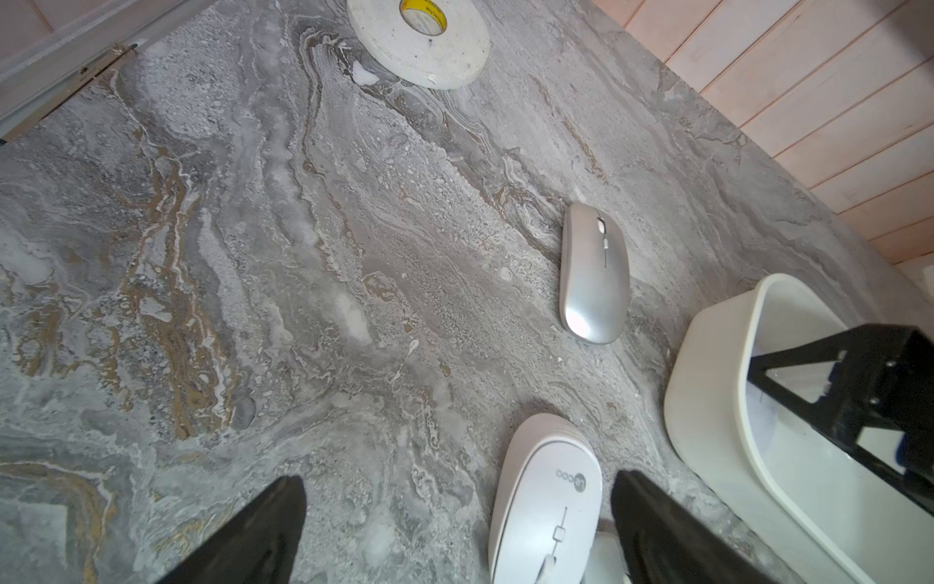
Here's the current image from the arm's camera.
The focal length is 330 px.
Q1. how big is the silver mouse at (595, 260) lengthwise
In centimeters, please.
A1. 10.1 centimeters

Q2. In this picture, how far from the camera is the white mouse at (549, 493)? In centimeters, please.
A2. 17.6 centimeters

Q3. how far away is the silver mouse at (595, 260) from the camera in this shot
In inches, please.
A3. 9.6 inches

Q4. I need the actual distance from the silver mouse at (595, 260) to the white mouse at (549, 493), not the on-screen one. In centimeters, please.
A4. 15.0 centimeters

